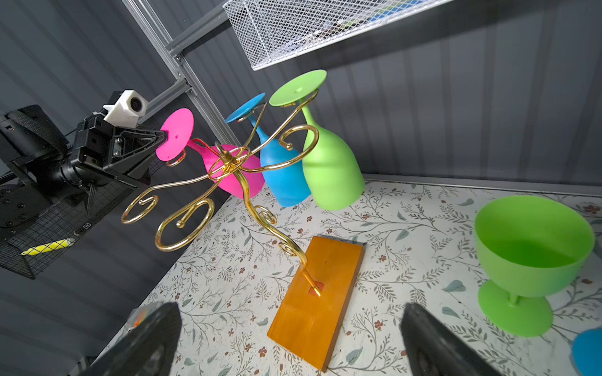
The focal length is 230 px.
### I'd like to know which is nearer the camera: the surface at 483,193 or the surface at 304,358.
the surface at 304,358

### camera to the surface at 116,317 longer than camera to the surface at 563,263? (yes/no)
yes

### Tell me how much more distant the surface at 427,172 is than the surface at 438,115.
106 millimeters

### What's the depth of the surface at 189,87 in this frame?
754 millimeters

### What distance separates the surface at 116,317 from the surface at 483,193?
994 millimeters

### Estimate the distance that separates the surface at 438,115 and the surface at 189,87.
728 millimeters

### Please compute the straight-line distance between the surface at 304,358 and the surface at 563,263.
350 millimeters

